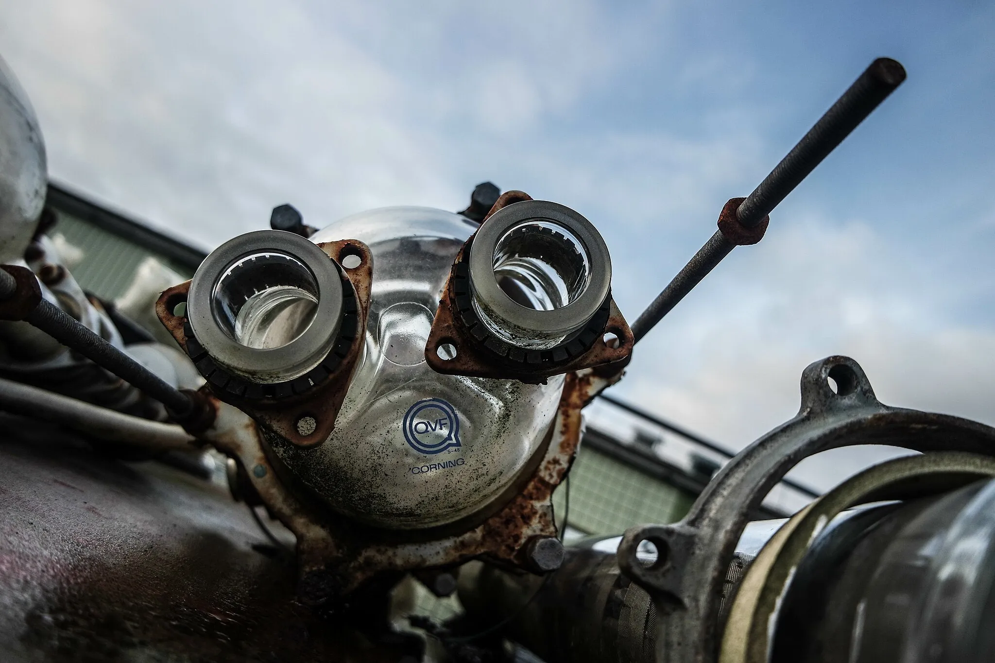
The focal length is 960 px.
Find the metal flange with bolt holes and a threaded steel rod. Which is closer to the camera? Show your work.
Metal flange with bolt holes: pixel (420, 550), depth ≈ 47.3 cm
Threaded steel rod: pixel (783, 181), depth ≈ 37.3 cm
Compare the depths: 37.3 < 47.3
Answer: threaded steel rod
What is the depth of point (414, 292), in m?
0.447
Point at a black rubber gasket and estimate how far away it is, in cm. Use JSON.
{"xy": [281, 387], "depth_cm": 37.6}
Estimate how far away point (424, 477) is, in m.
0.432
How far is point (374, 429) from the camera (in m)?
0.424
